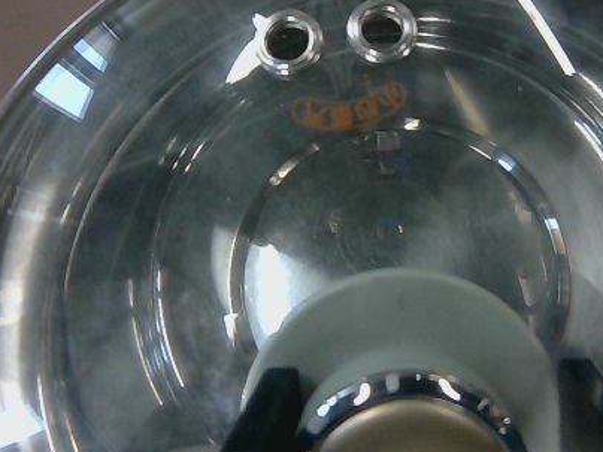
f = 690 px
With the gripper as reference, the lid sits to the left.
